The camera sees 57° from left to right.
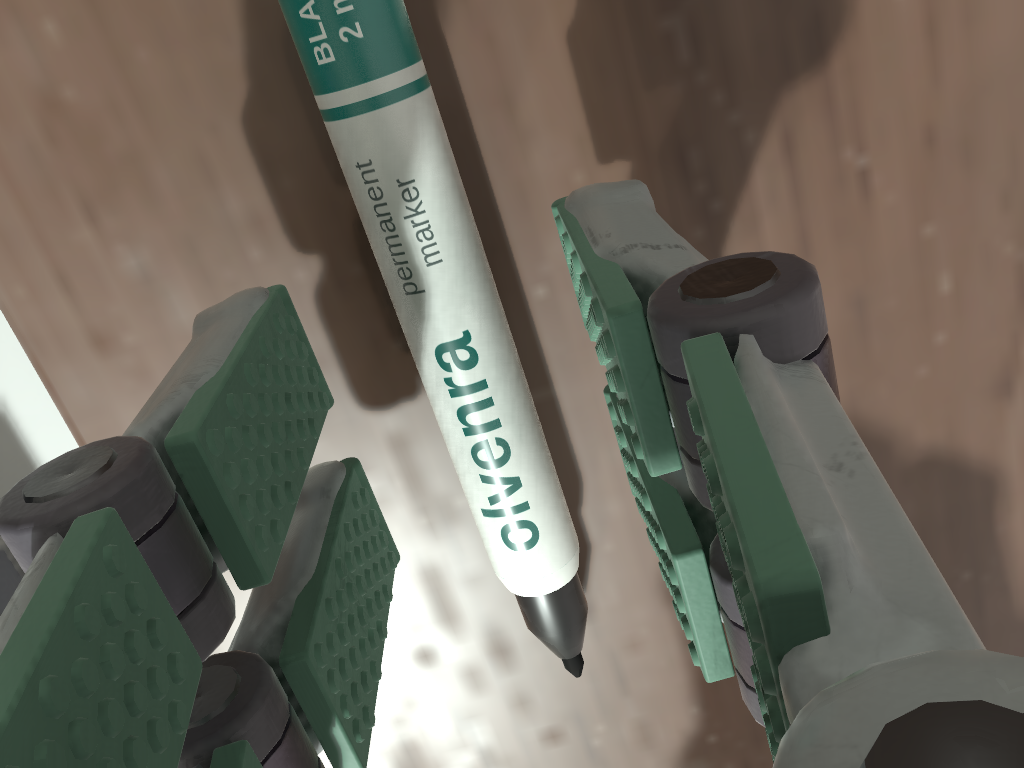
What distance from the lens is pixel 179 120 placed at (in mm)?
146

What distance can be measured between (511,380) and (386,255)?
0.094ft

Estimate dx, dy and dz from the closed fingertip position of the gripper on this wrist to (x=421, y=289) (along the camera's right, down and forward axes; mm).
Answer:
(-8, -23, 14)

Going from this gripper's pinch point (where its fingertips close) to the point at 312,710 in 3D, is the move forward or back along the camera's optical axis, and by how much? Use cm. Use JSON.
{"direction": "back", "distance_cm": 1.8}

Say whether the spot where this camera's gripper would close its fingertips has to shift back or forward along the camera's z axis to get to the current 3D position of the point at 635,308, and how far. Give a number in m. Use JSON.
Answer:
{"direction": "back", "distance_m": 0.037}

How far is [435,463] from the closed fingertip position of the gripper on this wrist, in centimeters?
4.7

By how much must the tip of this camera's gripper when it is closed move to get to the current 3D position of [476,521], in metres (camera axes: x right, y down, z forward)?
(-0.001, 0.016, 0.038)

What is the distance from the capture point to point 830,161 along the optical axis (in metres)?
0.154

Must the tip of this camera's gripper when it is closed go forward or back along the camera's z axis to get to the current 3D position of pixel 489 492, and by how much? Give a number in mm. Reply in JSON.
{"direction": "forward", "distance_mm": 30}

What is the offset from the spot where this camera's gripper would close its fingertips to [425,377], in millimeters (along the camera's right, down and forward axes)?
(-8, -10, 24)

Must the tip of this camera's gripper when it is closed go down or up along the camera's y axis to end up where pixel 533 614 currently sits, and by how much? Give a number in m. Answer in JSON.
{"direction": "down", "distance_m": 0.034}

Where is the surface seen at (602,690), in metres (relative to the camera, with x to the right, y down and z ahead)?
(0.019, 0.065, 0.199)

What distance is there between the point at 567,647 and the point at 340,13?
0.117 m

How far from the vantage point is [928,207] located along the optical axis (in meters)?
0.158

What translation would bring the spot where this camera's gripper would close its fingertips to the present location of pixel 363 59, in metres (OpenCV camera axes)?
(-0.015, -0.053, 0.000)

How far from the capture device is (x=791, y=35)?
145mm

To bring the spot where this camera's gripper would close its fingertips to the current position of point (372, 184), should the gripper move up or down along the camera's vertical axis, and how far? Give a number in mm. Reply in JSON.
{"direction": "up", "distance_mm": 38}

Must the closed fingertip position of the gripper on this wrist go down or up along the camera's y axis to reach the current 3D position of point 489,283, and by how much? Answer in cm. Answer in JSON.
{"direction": "up", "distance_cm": 2.5}

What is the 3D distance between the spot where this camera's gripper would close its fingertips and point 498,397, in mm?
24
